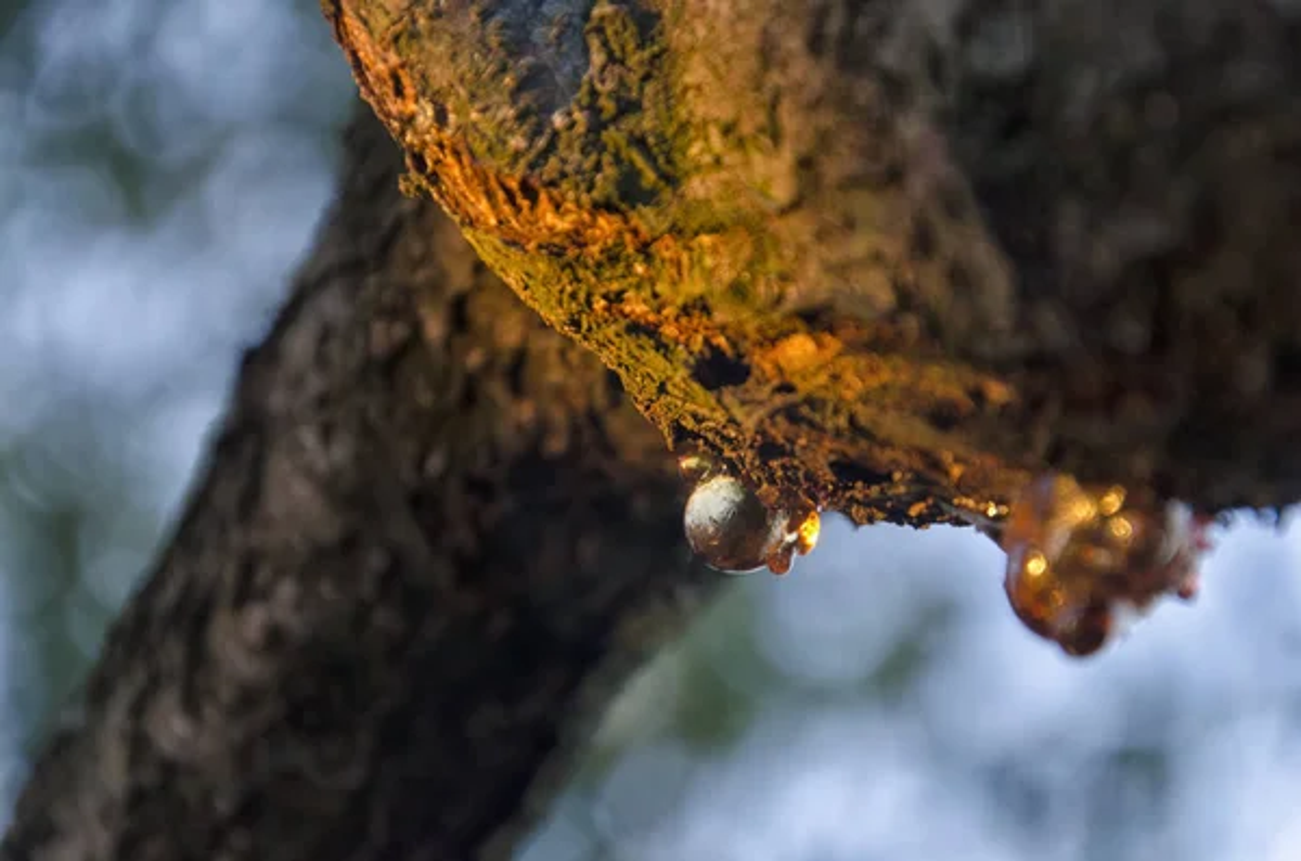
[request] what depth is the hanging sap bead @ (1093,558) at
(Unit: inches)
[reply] about 7.4 inches
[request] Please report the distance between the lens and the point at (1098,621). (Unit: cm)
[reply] about 19.3 centimetres
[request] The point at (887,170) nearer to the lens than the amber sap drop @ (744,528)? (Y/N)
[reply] Y
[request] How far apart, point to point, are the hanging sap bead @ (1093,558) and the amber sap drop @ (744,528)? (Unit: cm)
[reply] about 5.8 centimetres
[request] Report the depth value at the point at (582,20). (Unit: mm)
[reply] about 206 millimetres
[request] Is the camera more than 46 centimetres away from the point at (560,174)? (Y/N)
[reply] N
